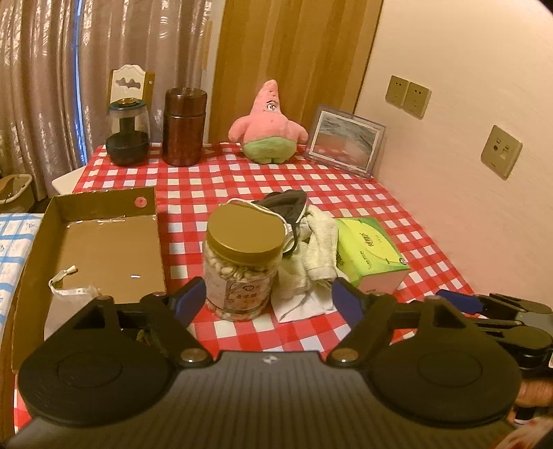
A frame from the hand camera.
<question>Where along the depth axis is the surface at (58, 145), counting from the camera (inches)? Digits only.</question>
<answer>49.4</answer>
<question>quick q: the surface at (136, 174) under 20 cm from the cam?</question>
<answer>No.</answer>
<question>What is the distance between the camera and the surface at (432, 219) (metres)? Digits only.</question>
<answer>0.572</answer>
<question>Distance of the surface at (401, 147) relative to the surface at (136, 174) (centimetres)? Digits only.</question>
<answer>72.7</answer>
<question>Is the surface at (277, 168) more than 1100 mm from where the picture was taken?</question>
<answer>No.</answer>
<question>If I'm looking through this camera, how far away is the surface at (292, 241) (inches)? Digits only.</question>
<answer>15.1</answer>
